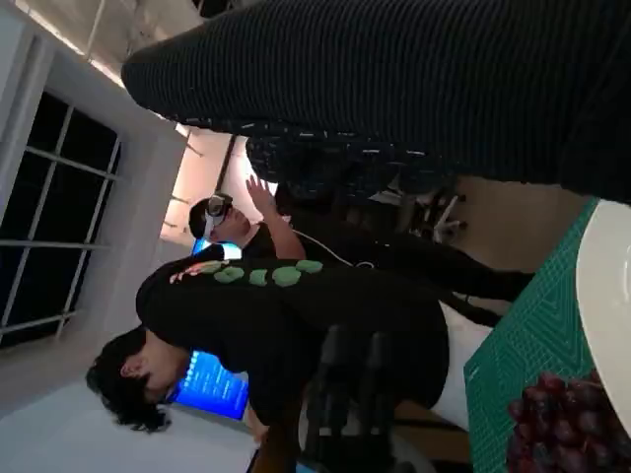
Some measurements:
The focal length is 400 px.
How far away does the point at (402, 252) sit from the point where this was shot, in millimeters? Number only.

1315

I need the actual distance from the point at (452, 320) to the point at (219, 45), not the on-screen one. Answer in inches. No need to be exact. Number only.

28

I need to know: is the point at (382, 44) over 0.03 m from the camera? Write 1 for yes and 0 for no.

1

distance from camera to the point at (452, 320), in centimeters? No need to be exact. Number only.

72

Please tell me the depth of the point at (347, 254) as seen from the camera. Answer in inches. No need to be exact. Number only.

51

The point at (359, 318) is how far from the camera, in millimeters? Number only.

685

